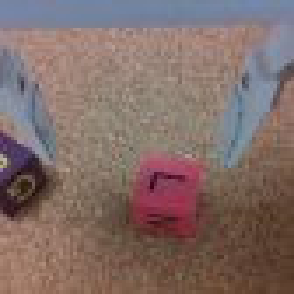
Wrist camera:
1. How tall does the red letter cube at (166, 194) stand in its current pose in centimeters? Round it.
I'd say 3 cm.
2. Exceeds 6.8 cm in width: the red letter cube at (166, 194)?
no
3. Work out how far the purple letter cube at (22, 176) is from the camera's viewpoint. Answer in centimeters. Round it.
Roughly 23 cm.
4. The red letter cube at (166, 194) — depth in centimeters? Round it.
It's 21 cm away.
